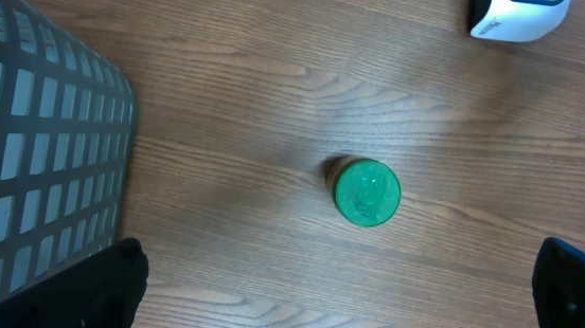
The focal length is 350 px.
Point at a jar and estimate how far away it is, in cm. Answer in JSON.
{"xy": [366, 193], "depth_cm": 33.4}
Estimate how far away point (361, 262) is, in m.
0.420
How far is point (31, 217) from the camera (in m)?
0.213
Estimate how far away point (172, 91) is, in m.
0.404
